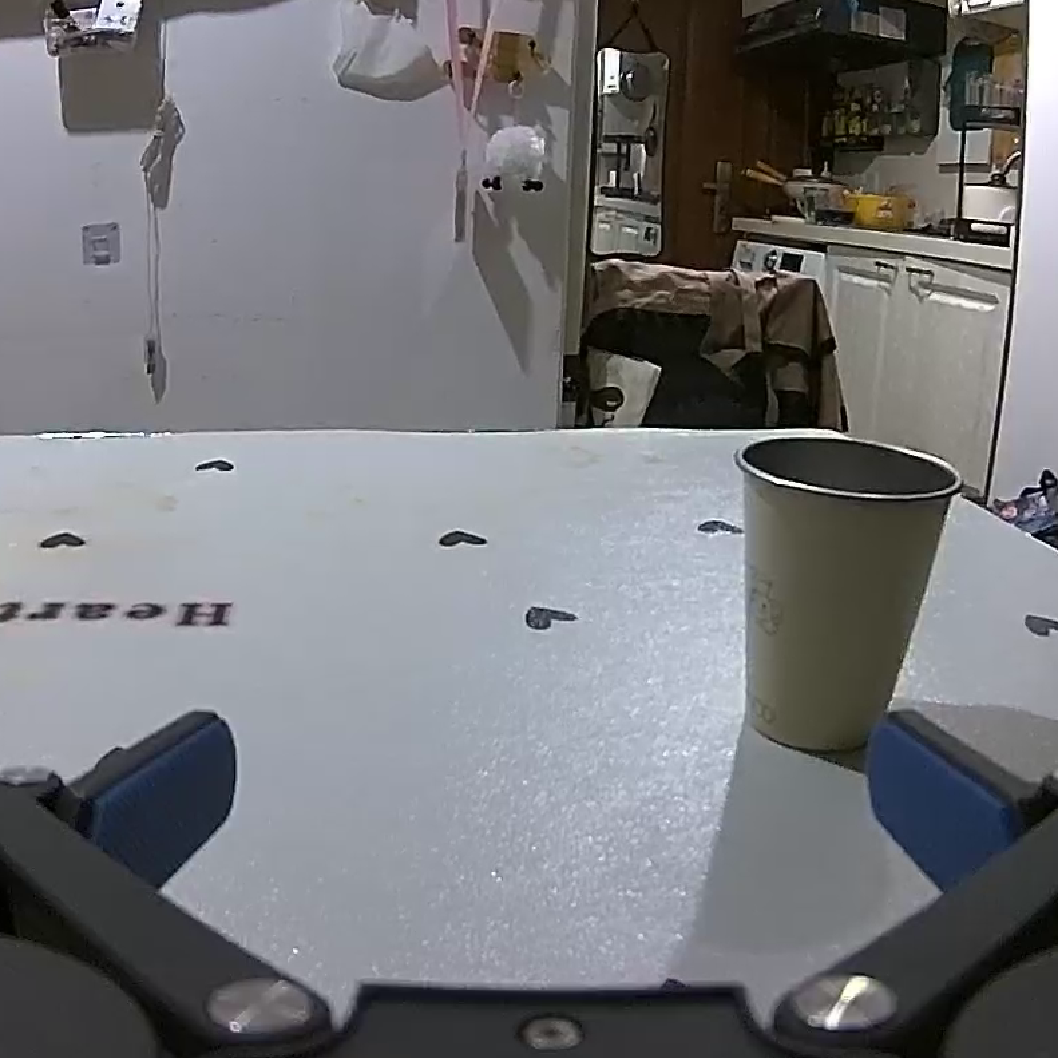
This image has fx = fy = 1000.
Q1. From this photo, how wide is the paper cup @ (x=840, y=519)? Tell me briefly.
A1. The paper cup @ (x=840, y=519) is roughly 6.5 cm across.

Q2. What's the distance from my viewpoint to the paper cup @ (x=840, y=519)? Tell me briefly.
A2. The estimated depth of the paper cup @ (x=840, y=519) from the camera is 32.0 cm.

